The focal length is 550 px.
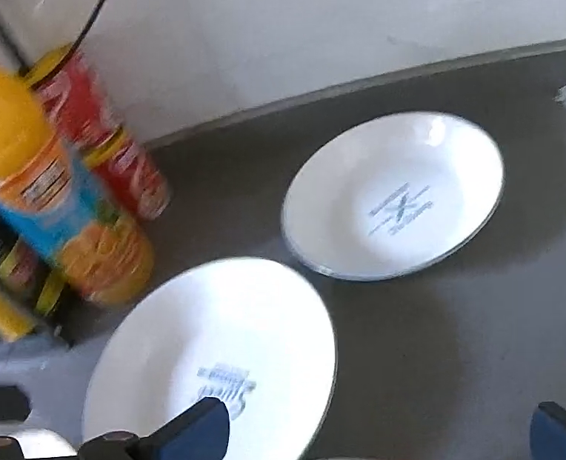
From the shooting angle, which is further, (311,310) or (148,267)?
(148,267)

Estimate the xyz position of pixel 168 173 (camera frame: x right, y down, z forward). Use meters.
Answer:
(-0.126, -0.062, 0.592)

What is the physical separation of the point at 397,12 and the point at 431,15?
2.9cm

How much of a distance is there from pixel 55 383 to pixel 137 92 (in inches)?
11.56

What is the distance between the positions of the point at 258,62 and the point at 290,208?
154 millimetres

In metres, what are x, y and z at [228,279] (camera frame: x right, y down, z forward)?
(-0.042, 0.037, 0.420)

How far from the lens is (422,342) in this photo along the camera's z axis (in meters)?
0.35

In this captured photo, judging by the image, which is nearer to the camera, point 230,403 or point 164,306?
point 230,403

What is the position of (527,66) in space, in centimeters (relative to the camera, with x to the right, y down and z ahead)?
(21.0, -15.0, 43.9)

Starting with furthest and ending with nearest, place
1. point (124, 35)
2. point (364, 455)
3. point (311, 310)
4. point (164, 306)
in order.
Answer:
1. point (124, 35)
2. point (164, 306)
3. point (311, 310)
4. point (364, 455)

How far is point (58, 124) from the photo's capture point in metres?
0.48

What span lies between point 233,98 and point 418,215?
0.23m

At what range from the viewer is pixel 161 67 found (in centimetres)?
51.5

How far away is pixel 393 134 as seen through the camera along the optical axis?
0.46 metres

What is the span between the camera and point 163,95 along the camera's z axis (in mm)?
540

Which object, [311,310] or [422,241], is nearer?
[311,310]

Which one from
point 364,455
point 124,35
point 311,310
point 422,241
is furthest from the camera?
point 124,35

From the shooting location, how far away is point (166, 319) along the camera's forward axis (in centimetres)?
43.0

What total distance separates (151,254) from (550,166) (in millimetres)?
363

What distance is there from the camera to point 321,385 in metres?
0.33

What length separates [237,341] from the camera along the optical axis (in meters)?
0.41

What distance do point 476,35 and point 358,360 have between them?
0.981ft

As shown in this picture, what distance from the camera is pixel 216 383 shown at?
392 millimetres
